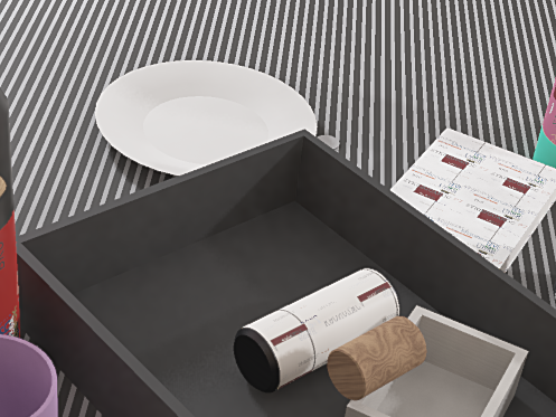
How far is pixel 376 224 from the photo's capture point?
1000 millimetres

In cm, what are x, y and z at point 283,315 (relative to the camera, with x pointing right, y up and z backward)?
(0.4, -8.1, -87.2)

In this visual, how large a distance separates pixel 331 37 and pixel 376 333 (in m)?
0.60

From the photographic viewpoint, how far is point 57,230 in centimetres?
89.9

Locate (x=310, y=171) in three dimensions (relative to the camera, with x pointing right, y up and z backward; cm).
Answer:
(2.9, 3.3, -104.9)

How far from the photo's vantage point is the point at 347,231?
1035 millimetres

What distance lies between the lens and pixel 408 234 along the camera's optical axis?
0.97 metres

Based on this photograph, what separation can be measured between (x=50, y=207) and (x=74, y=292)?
0.401 feet

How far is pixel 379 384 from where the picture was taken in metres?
0.81

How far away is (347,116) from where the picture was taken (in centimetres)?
121.6

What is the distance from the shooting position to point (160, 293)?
0.96m

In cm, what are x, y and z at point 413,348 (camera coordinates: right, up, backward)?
(9.6, -9.9, -82.2)

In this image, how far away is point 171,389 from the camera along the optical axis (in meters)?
0.87

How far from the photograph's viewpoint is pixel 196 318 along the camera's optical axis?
36.94 inches
